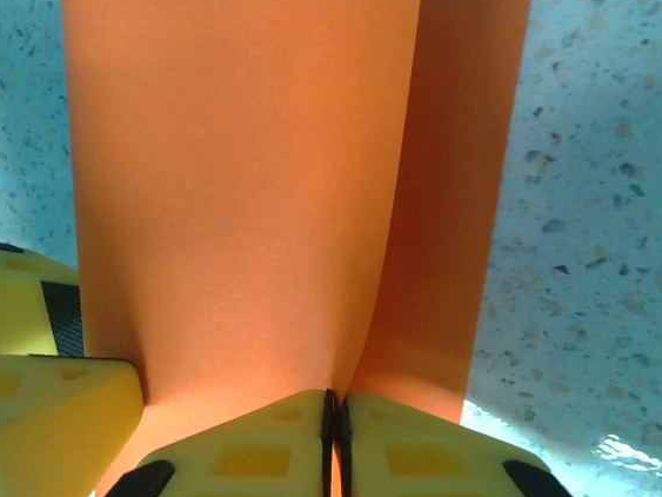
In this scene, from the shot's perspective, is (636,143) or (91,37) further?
(91,37)

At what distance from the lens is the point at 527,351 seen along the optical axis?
9.2 centimetres

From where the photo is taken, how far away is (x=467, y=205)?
0.299 feet

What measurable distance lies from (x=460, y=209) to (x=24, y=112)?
0.492ft

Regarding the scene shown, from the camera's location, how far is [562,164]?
0.269 feet

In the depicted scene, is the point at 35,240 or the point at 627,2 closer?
the point at 627,2

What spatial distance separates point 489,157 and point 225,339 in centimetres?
6.8

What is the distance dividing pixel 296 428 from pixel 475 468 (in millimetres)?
27

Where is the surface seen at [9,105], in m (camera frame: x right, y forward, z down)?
(-0.112, 0.158, -0.050)

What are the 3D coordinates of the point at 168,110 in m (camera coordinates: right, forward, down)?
(-0.035, 0.098, -0.030)

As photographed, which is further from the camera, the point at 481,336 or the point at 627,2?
the point at 481,336

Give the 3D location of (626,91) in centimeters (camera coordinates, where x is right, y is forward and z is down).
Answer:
(4.9, 7.5, -2.6)

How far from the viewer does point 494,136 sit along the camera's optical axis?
8.6 centimetres

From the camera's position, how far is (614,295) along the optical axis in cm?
8.2

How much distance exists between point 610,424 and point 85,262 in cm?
12.0

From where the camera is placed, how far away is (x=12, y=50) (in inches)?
5.95

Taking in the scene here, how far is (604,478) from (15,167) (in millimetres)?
197

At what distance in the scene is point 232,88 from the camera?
0.308ft

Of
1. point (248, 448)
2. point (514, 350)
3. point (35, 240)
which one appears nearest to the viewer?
point (248, 448)

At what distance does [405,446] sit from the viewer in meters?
0.07

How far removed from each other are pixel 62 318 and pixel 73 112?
0.195 ft

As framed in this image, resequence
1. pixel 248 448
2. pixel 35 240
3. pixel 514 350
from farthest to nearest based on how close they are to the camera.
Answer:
1. pixel 35 240
2. pixel 514 350
3. pixel 248 448

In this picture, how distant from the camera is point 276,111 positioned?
92mm
